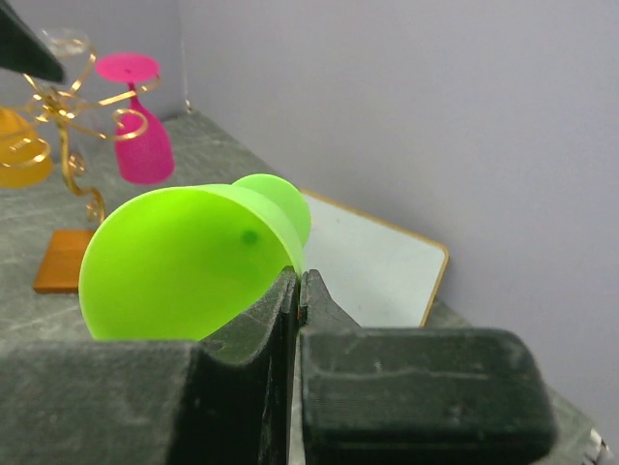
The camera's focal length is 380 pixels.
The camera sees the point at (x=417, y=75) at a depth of 56 cm.
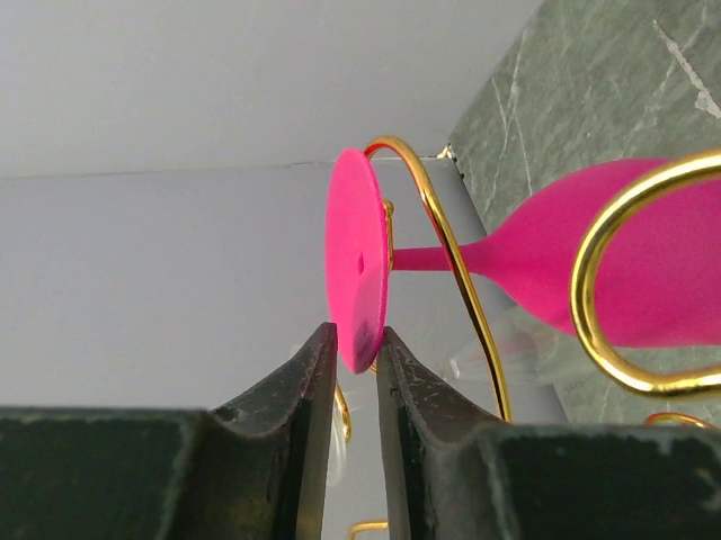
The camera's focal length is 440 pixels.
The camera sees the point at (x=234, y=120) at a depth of 50 cm.
